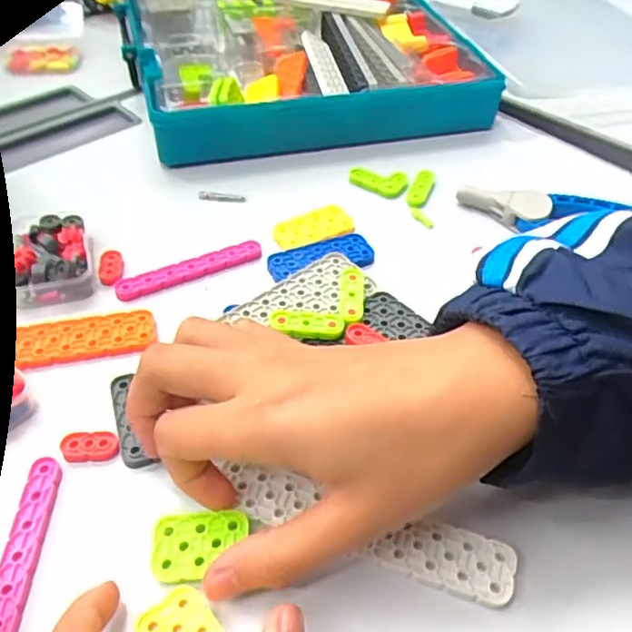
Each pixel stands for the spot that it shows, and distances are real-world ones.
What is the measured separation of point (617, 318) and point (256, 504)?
0.157 m

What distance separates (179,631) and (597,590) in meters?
0.160

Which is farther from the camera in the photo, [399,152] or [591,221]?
[399,152]

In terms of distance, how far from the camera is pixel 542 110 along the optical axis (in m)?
0.506

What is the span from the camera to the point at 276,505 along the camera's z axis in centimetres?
26.5

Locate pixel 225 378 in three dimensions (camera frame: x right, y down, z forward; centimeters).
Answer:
(-3.3, 2.3, 23.6)

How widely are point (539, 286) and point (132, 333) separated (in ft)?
0.655

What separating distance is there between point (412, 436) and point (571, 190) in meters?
0.346

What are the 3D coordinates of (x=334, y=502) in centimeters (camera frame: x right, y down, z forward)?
(0.6, 6.4, 22.1)

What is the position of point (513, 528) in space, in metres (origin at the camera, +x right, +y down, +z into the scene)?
(0.081, 0.087, 0.265)

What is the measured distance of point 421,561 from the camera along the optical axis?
251mm

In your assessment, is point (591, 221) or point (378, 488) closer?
point (378, 488)

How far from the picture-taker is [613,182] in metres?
0.478

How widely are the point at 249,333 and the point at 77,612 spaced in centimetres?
11.4

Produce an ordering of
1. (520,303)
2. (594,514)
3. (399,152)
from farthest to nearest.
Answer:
(399,152) > (594,514) > (520,303)

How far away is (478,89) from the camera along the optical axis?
46.1 centimetres

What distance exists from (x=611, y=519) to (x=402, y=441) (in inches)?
4.72

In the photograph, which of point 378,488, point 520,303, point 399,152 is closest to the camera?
point 378,488

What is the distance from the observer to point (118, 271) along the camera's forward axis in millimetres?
364

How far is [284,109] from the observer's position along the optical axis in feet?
1.440

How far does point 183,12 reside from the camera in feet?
1.892

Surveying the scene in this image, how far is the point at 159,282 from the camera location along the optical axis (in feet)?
1.178

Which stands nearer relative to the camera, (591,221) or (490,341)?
(490,341)
